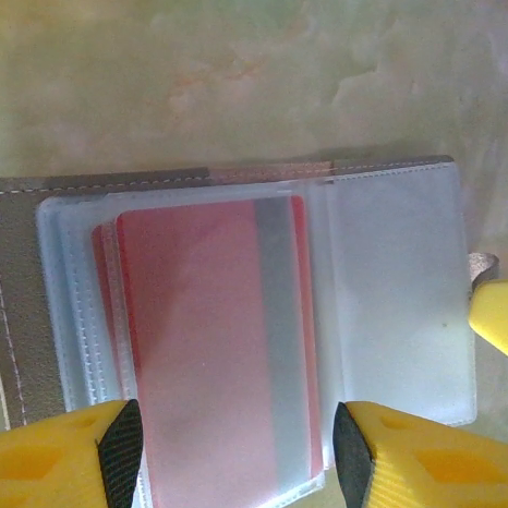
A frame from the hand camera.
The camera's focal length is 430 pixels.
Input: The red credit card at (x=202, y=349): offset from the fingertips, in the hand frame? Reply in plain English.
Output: 0.9 cm left, 0.1 cm up and 1.4 cm forward in the hand's frame.
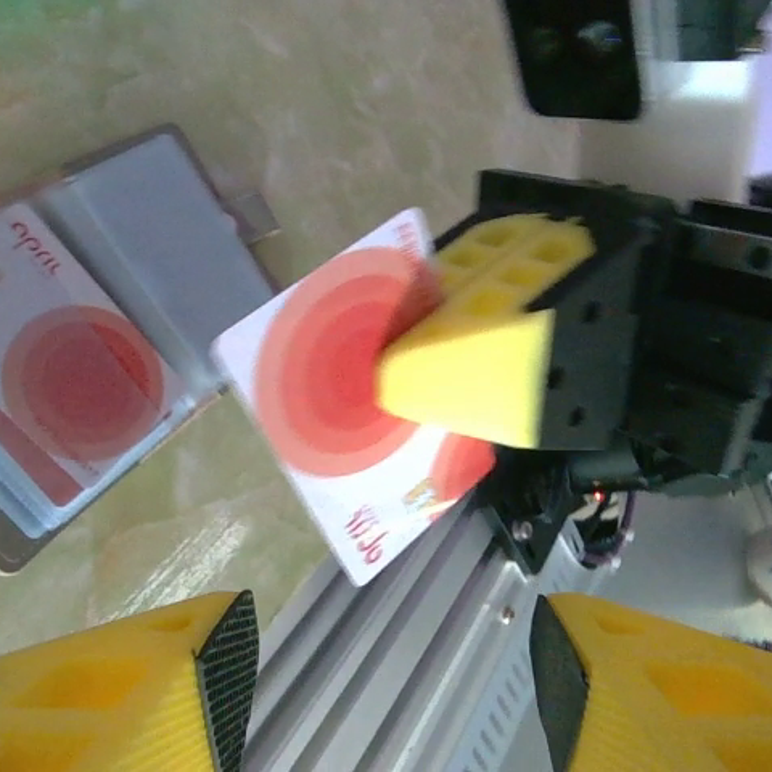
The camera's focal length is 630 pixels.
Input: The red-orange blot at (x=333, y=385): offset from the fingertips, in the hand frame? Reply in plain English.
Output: 1.4 cm left, 0.4 cm up and 5.4 cm forward in the hand's frame.
